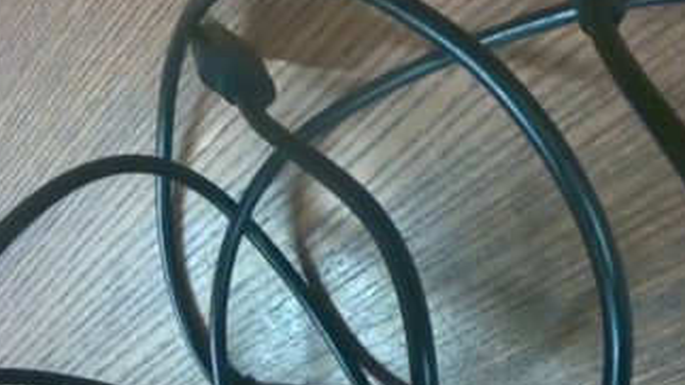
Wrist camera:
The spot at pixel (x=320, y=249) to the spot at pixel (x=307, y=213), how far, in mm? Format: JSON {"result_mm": 8}
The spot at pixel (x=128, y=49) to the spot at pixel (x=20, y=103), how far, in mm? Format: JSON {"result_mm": 43}
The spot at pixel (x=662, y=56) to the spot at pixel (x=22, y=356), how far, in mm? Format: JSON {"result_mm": 192}
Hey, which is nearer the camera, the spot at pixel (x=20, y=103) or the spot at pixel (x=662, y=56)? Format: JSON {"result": "spot at pixel (x=662, y=56)"}
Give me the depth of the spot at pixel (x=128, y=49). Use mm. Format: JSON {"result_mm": 170}
